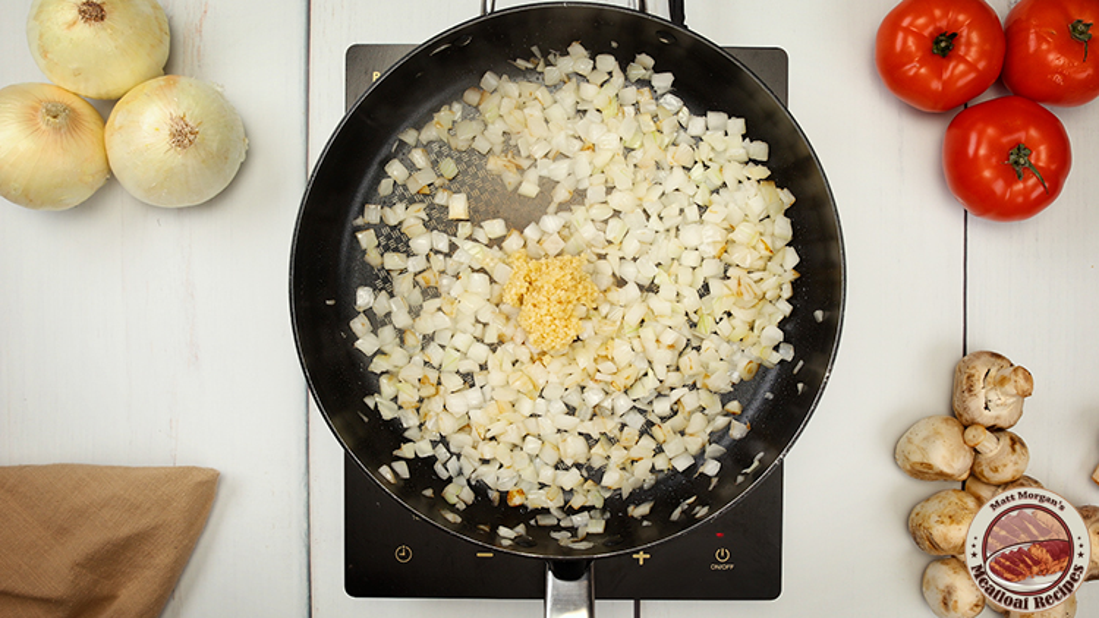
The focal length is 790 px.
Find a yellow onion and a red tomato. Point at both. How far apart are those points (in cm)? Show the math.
Yellow onion: at (175, 141), depth ≈ 47.3 cm
Red tomato: at (1005, 158), depth ≈ 49.8 cm
Offset across the image ≈ 51.6 cm
Depth offset = 49.8 - 47.3 = 2.5 cm
Total distance = sqrt(offset across the image^2 + depth offset^2) = sqrt(51.6^2 + 2.5^2) = 51.7 cm
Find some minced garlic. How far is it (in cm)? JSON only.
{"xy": [548, 298], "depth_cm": 47.8}
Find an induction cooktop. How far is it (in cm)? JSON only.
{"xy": [481, 571], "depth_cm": 51.8}
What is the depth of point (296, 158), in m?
0.529
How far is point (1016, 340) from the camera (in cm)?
54.0
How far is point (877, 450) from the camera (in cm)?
53.6
